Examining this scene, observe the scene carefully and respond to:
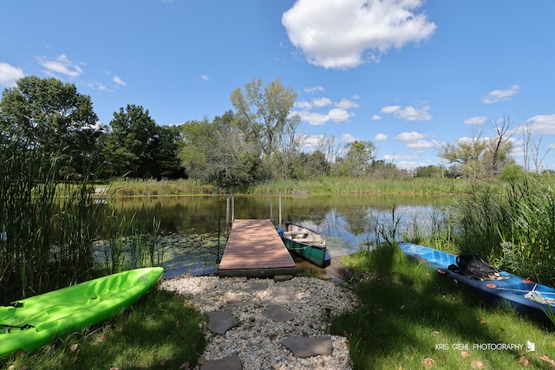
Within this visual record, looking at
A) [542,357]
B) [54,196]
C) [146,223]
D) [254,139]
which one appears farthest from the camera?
[254,139]

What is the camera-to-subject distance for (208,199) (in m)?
20.6

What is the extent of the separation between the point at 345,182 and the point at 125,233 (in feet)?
79.9

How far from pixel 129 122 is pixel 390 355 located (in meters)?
36.7

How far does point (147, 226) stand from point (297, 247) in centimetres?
376

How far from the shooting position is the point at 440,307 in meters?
2.90

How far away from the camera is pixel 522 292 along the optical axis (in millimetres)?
2721

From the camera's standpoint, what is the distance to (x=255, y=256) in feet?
17.7

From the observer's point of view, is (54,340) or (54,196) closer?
(54,340)

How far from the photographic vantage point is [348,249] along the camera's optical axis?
300 inches

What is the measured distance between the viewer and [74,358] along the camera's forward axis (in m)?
2.02

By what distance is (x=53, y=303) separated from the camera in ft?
8.68

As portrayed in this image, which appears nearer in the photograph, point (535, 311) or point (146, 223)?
point (535, 311)

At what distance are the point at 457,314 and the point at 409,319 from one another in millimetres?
526

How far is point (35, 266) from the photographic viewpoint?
9.62ft

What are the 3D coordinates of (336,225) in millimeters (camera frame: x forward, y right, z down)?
(10969, 2516, 1726)

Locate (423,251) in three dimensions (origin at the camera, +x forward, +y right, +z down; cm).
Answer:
(488, 275, 126)

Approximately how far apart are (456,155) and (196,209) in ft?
89.8

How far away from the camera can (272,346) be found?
2336 mm

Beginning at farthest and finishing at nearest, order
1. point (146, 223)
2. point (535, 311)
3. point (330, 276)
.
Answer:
point (330, 276), point (146, 223), point (535, 311)

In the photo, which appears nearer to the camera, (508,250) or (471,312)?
(471,312)

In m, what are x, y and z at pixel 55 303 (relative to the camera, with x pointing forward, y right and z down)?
(2.66, -2.27, 1.22)

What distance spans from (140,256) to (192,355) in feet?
9.24
